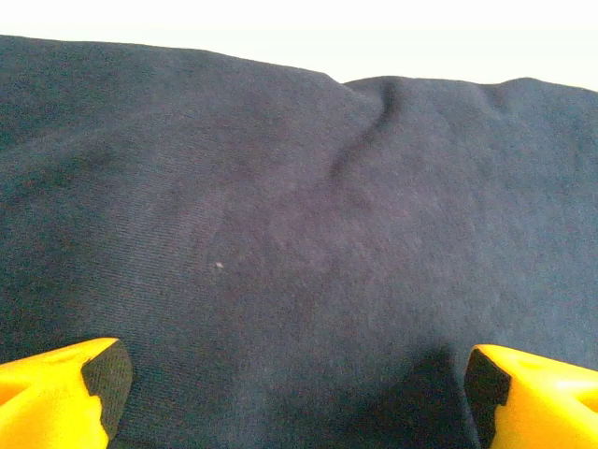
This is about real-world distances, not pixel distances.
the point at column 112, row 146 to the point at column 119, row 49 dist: 4.3 cm
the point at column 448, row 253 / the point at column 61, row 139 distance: 12.7 cm
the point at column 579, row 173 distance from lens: 14.3 cm
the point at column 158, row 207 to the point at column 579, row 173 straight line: 15.7 cm
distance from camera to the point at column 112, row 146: 11.3 cm
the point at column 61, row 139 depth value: 11.3 cm
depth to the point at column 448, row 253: 11.7 cm
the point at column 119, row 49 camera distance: 13.1 cm
